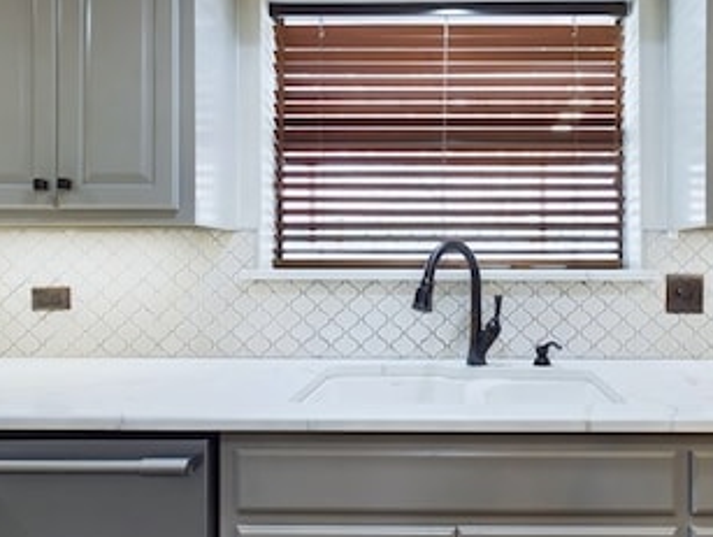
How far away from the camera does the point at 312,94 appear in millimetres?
2340

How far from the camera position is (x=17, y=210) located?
1987mm

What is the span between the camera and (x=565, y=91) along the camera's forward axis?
7.26 feet

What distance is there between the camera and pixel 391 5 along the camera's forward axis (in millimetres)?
2268

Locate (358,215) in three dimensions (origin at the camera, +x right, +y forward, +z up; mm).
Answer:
(19, 2305, 174)

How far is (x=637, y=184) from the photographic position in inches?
82.9

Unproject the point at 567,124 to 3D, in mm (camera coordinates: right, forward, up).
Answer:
(692, 2216, 469)

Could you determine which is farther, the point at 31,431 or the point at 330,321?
the point at 330,321

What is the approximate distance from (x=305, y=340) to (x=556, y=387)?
777 millimetres

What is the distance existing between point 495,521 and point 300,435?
44 centimetres

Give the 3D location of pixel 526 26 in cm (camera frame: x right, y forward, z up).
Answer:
(56, 223, 79)

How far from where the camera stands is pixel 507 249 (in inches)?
87.8

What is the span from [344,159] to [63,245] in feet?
2.95

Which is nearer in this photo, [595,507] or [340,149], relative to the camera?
[595,507]

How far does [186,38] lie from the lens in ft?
6.26

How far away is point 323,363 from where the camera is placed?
218 centimetres

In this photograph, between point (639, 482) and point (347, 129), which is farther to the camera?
point (347, 129)

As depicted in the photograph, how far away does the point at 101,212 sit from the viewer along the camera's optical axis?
1.95 metres

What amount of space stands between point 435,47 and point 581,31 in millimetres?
478

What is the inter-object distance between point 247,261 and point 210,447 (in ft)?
2.81

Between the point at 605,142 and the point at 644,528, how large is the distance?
127 centimetres
